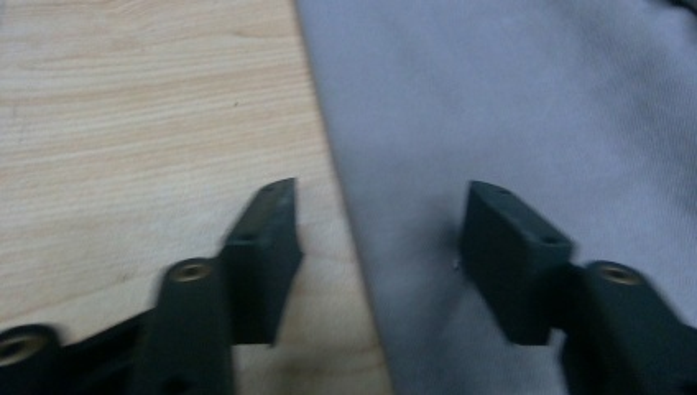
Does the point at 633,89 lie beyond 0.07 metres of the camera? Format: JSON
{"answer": true}
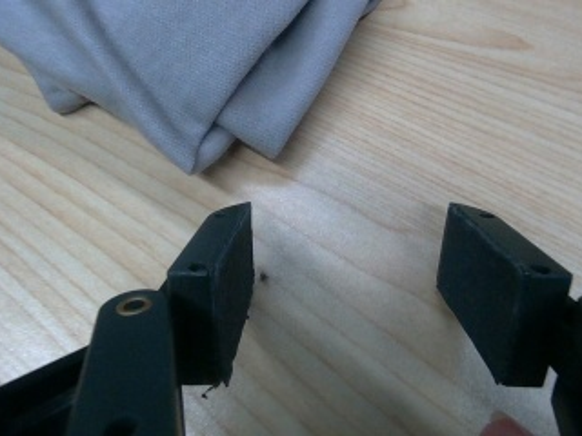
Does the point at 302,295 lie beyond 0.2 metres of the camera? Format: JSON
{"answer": false}
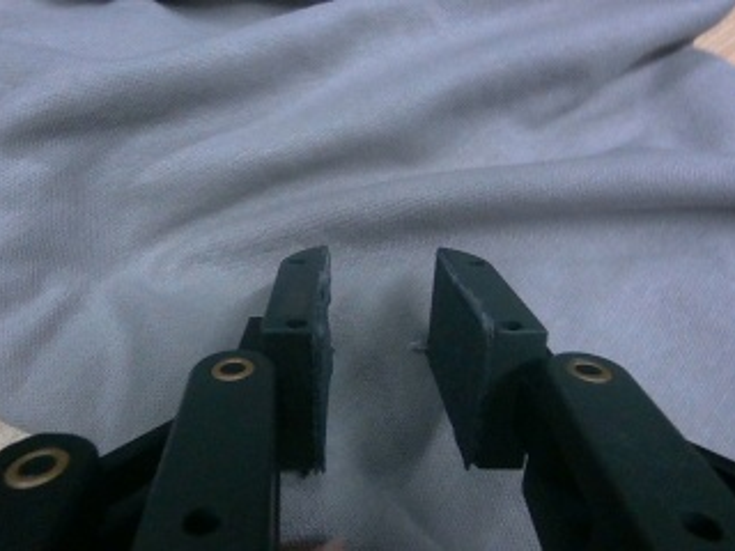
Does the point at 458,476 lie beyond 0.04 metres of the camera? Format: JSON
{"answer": true}
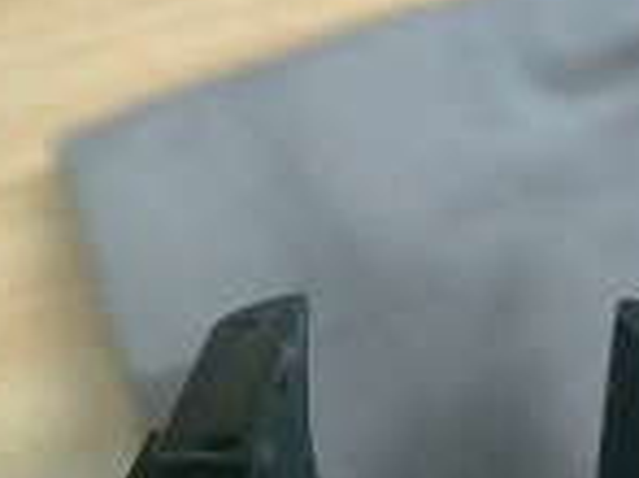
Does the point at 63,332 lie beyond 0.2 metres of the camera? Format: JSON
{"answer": false}
